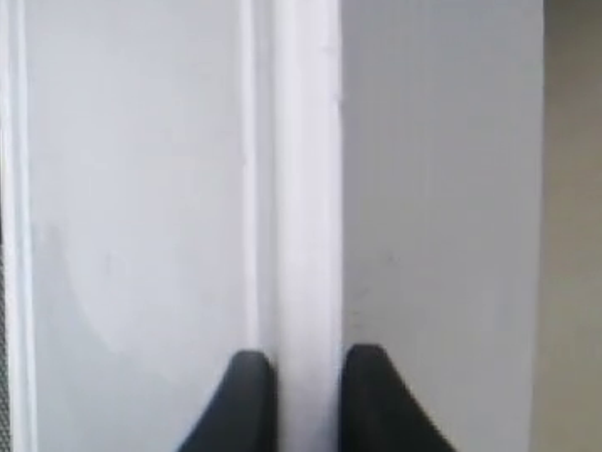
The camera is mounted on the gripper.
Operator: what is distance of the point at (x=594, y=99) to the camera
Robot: Approx. 264 mm
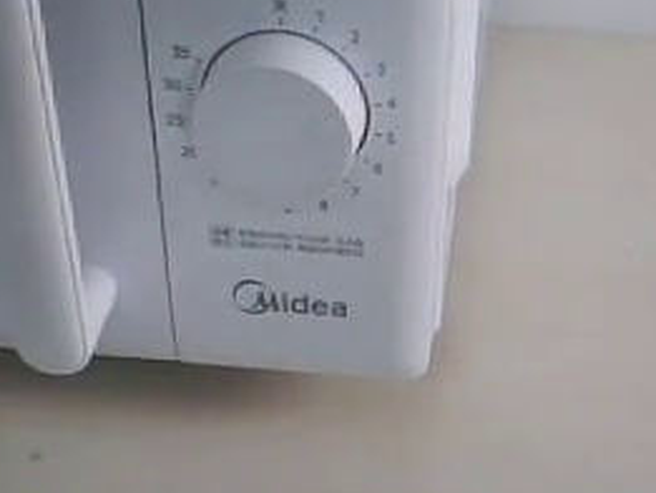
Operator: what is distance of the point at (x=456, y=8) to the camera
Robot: Approx. 335 mm
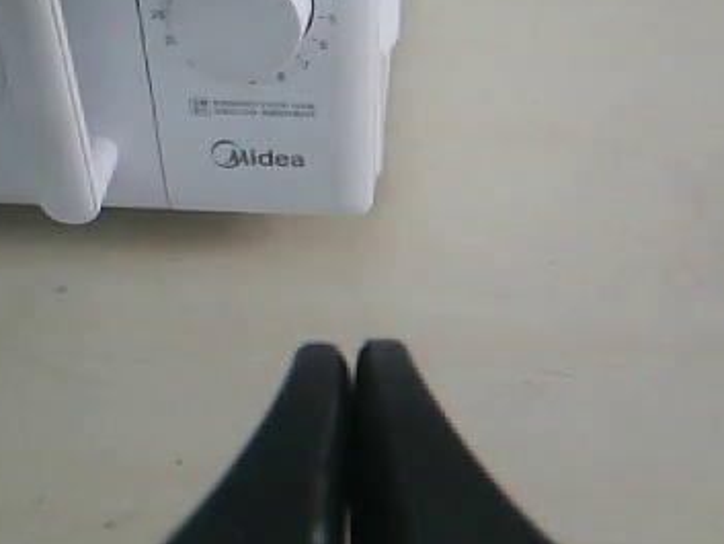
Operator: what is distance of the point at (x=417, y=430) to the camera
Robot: Approx. 96 mm
